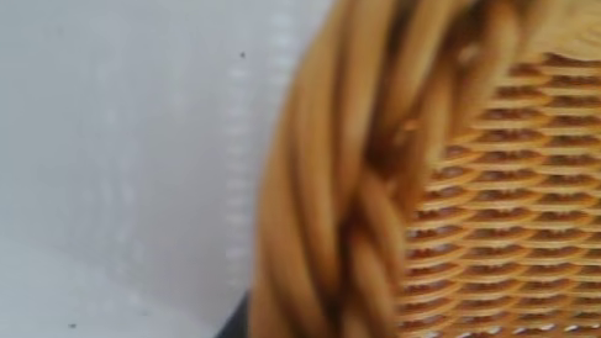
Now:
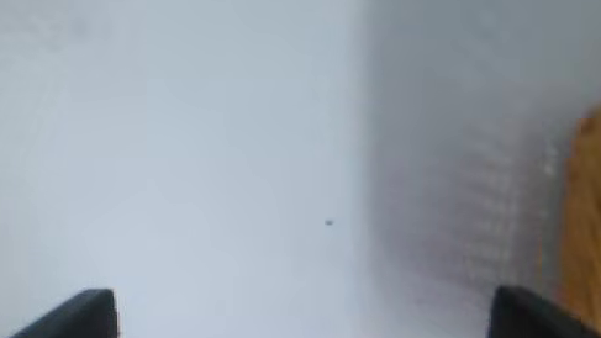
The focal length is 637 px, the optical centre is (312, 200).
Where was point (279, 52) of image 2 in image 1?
out of view
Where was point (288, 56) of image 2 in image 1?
out of view
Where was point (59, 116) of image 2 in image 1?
out of view
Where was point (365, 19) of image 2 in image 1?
out of view
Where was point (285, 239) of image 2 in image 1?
out of view
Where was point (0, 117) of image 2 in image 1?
out of view
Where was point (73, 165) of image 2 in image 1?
out of view
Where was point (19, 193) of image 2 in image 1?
out of view
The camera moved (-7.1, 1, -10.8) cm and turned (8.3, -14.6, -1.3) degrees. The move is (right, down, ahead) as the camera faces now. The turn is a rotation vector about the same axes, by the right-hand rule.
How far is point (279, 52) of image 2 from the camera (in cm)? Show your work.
In image 1: out of view, so can't triangulate
Estimated depth ≈ 27.2 cm
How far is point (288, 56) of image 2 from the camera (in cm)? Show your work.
In image 1: out of view, so can't triangulate
Estimated depth ≈ 27.2 cm
